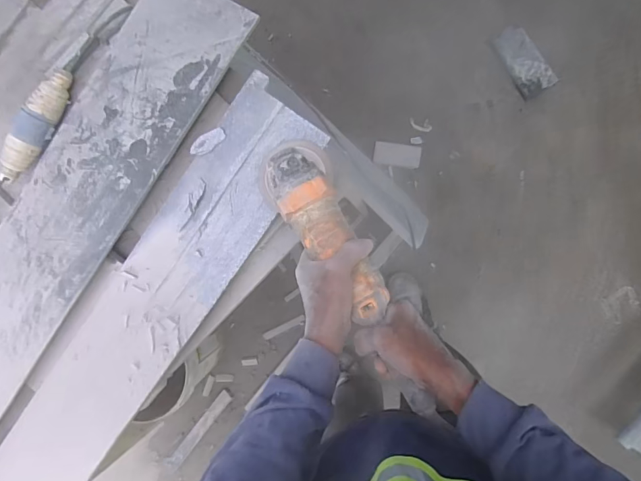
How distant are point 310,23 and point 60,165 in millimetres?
1056

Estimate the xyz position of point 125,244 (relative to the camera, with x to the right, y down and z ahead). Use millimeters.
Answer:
(-306, 6, 648)

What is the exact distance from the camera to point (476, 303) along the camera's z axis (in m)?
1.30

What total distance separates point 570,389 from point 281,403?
1184 mm

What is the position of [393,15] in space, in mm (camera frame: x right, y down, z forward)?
(242, -745, 1327)

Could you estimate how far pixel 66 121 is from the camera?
2.172 ft

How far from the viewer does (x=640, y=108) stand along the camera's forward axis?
1184 mm

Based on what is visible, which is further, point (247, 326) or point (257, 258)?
point (247, 326)

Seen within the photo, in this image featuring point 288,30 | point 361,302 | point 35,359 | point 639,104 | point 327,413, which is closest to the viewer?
point 327,413

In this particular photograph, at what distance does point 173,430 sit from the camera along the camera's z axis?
4.801 ft

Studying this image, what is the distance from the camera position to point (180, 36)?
60.8cm

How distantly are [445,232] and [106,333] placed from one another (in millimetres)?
1020

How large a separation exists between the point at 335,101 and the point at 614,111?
2.832 ft

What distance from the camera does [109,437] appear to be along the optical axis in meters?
0.65

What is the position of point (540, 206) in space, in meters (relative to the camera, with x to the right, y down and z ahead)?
(0.687, -0.108, 1.256)

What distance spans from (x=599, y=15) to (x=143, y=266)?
1.51 meters

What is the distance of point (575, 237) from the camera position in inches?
48.75

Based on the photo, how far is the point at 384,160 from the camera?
131.7cm

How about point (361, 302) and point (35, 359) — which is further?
point (35, 359)

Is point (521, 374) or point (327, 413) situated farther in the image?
point (521, 374)

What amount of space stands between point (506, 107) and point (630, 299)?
27.25 inches

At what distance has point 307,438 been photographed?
394mm

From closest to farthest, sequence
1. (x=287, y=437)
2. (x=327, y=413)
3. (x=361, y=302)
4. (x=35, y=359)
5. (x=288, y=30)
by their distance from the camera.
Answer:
(x=287, y=437) → (x=327, y=413) → (x=361, y=302) → (x=35, y=359) → (x=288, y=30)
